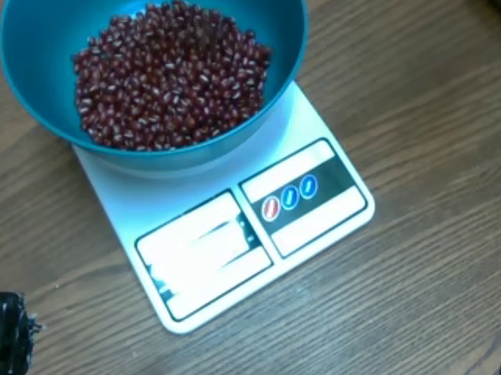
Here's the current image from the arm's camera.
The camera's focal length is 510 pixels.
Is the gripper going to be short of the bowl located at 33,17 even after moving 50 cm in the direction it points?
No

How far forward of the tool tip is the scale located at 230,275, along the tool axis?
Approximately 16.8 cm

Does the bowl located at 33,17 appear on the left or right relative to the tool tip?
Left

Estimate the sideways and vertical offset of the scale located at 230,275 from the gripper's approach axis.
2.9 cm left and 13.4 cm down

